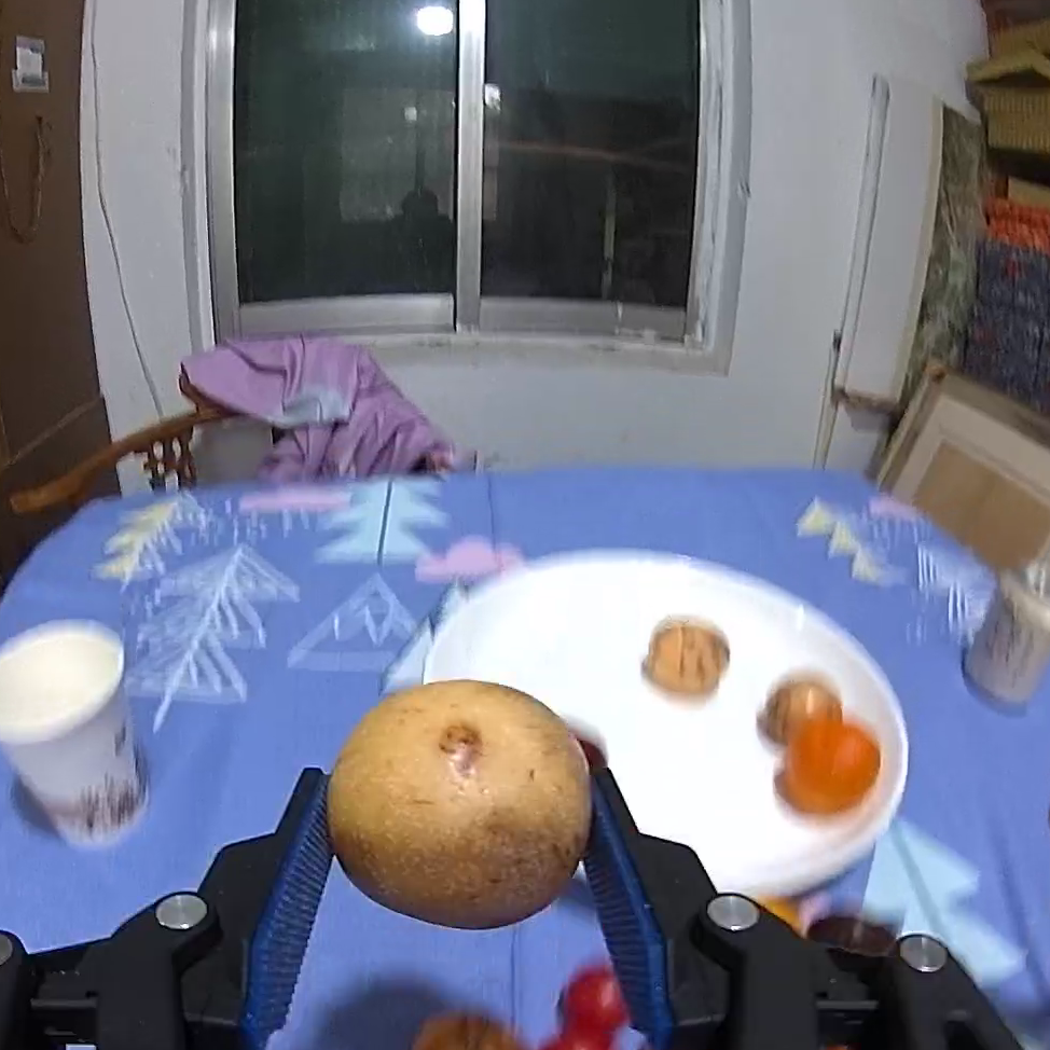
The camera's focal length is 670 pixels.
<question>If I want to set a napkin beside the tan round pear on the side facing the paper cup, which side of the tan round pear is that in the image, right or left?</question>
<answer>left</answer>
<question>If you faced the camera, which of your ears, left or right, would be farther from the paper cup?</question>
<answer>left</answer>
